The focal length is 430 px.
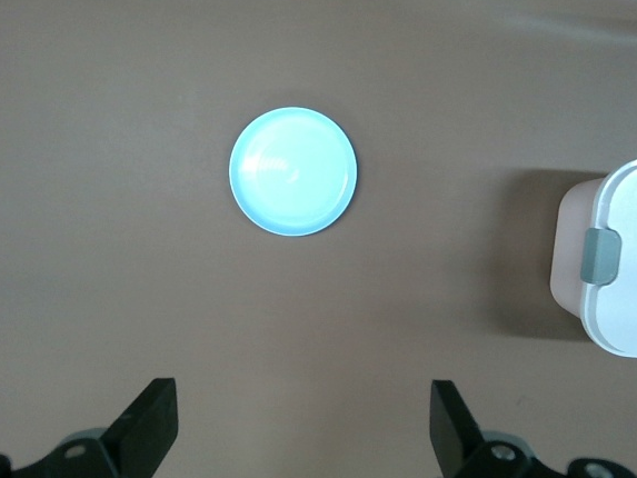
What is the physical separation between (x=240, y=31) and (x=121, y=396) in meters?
0.591

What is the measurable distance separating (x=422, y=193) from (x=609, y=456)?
51.7 centimetres

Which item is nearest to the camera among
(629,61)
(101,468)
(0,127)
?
(101,468)

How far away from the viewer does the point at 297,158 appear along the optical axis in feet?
2.082

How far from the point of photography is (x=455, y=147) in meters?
0.632

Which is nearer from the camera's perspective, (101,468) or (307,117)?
(101,468)

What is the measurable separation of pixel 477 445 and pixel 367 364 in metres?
0.575

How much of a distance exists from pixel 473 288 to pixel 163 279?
0.474 m

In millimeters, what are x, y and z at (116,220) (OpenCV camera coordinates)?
(-308, -28, 663)

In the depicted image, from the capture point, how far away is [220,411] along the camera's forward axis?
686mm

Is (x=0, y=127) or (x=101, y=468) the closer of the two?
(x=101, y=468)

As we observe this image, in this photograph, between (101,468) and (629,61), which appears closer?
(101,468)

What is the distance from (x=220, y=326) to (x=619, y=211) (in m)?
0.558

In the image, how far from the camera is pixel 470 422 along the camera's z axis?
118 mm

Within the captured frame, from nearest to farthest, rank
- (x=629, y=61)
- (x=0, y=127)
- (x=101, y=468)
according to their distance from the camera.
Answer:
(x=101, y=468), (x=629, y=61), (x=0, y=127)

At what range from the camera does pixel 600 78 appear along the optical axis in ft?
2.012

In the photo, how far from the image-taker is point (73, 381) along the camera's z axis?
69.1 cm

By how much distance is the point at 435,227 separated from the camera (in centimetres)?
64.4

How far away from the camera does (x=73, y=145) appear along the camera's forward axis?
655 mm

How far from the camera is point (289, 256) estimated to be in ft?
2.156

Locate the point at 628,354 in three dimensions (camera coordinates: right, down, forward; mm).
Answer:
(370, 137, 499)

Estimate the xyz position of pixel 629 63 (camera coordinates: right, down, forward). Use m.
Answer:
(0.452, -0.255, 0.610)

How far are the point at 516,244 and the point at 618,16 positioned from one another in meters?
0.356
